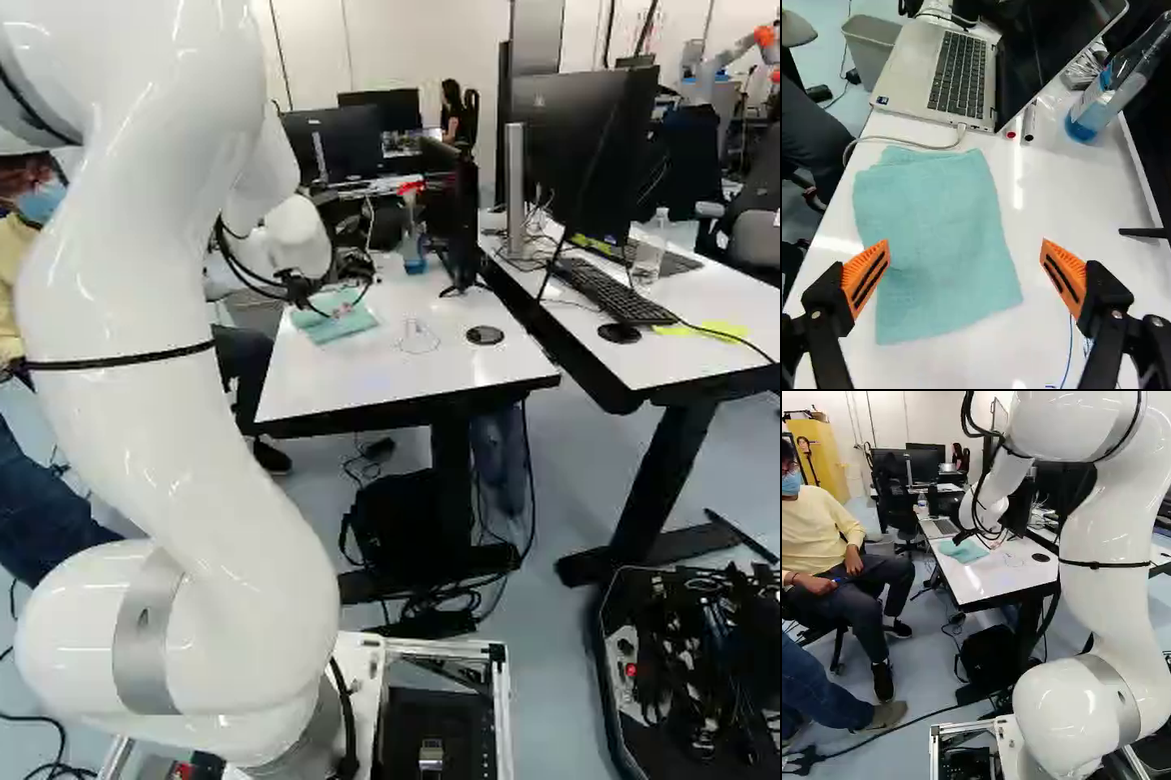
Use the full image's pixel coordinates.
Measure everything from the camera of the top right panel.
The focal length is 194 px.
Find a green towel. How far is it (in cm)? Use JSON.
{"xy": [934, 228], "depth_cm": 24.0}
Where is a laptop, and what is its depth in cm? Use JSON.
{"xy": [959, 77], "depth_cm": 39.7}
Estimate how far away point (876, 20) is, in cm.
114.5
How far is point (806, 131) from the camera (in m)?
0.466
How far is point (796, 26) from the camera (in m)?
0.483
